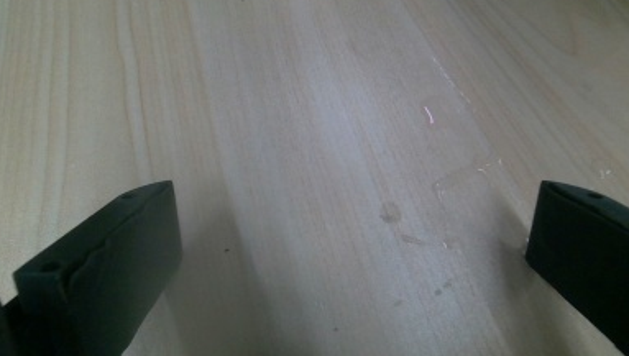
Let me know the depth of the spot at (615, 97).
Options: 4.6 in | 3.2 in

4.6 in

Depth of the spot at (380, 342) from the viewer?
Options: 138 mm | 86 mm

86 mm

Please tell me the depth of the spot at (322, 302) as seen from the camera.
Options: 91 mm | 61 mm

91 mm

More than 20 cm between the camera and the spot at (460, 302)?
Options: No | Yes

No

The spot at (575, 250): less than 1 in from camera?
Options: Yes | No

No

